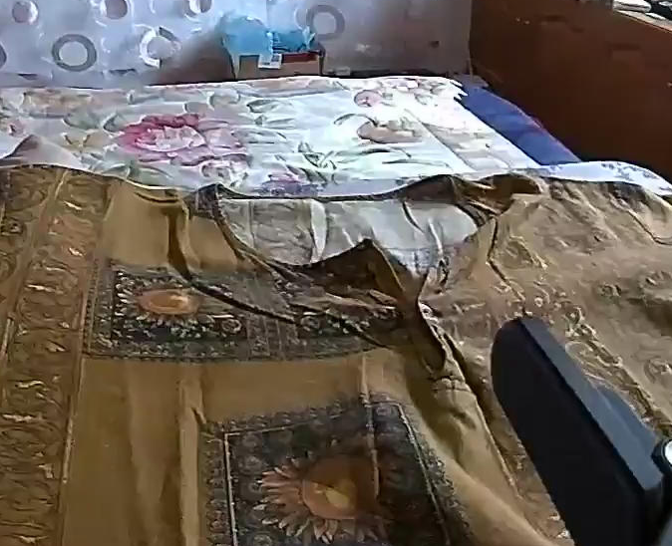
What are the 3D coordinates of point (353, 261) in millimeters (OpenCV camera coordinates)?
(10, -7, 371)

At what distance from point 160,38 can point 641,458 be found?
206.1 cm

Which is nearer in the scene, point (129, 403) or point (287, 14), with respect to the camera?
point (129, 403)

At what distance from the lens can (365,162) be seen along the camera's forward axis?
43.19 inches

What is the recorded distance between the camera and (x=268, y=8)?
1.94m

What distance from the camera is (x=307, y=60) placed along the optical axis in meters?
1.85

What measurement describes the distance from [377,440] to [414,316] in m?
0.09

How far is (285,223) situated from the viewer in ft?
1.35

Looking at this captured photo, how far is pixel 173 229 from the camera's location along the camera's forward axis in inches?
14.98

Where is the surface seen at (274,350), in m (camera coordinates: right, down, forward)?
(-0.029, 0.038, 0.304)

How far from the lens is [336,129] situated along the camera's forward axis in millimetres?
1225

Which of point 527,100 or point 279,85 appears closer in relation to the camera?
point 279,85

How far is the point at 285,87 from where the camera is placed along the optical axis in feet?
4.67

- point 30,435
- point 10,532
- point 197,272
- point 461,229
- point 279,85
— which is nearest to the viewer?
point 10,532

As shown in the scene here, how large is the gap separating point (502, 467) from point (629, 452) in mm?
191

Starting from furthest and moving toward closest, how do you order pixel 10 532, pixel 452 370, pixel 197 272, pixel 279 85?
pixel 279 85 → pixel 197 272 → pixel 452 370 → pixel 10 532

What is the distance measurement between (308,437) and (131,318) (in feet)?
0.37

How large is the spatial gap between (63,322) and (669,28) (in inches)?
64.17

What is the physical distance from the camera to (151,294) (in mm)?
323

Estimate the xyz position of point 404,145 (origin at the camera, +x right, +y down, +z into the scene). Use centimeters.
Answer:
(13.5, -24.2, 118.0)

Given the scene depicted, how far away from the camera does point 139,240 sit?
0.36m

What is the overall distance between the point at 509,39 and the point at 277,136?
1237 millimetres

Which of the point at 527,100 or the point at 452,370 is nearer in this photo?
the point at 452,370
